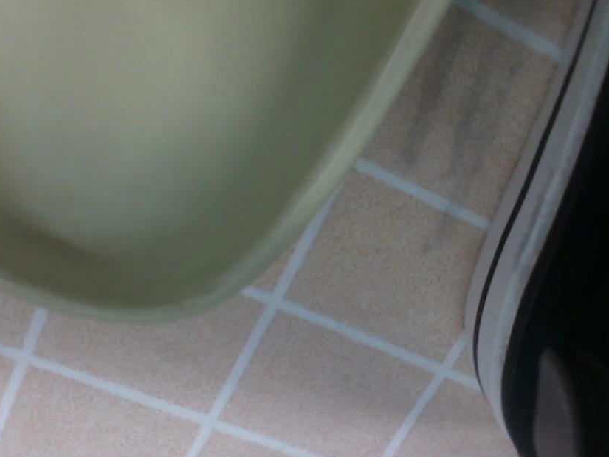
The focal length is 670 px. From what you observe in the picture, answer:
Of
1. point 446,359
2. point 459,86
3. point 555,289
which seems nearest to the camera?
point 555,289

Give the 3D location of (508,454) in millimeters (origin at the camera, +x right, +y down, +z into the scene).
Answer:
(56, 62, 182)

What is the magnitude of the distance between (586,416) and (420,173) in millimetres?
74

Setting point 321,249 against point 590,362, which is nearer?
point 590,362

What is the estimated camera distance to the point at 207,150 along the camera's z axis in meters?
0.13

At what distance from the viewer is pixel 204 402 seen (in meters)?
0.17

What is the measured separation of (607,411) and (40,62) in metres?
0.11

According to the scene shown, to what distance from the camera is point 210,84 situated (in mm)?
124

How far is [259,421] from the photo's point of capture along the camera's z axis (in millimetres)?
176

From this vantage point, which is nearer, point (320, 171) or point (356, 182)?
point (320, 171)

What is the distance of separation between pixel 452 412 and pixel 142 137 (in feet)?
0.35

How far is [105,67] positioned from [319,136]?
0.04 metres

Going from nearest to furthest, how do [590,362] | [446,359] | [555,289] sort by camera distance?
[590,362], [555,289], [446,359]

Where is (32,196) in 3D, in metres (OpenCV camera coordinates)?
(-0.051, -0.006, 0.130)

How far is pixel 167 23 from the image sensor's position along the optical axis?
4.74 inches

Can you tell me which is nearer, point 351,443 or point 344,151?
point 344,151

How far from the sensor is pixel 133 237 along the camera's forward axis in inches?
5.20

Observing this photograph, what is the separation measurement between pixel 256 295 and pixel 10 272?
0.181 feet

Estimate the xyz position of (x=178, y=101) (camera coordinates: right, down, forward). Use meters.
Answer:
(-0.023, -0.023, 0.125)

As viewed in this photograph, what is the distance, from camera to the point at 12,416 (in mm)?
173

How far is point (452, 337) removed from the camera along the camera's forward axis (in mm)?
167

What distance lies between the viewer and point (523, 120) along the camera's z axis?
14.7cm

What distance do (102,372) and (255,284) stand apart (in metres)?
0.04
